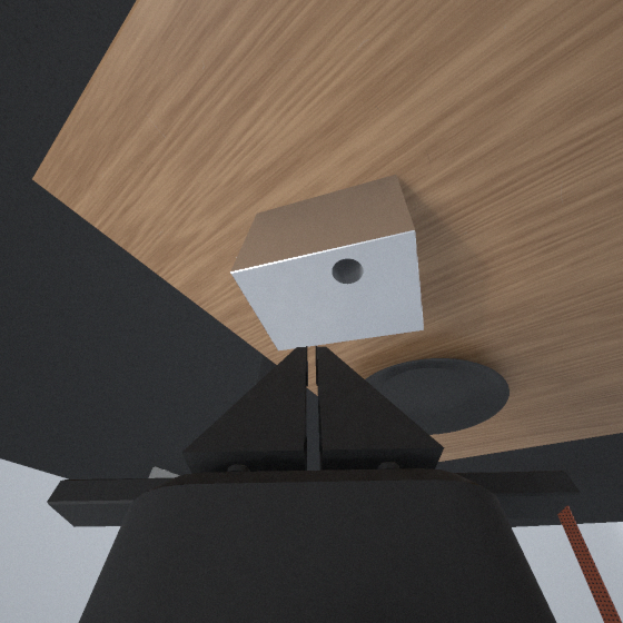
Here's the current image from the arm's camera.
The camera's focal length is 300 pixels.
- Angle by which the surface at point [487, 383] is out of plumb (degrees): 68°
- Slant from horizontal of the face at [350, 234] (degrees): 90°
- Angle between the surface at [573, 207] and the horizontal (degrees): 0°
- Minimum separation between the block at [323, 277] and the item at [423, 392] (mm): 113 mm
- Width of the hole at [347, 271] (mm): 18 mm
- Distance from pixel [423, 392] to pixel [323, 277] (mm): 276 mm
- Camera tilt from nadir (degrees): 44°
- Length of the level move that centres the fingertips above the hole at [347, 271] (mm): 16 mm
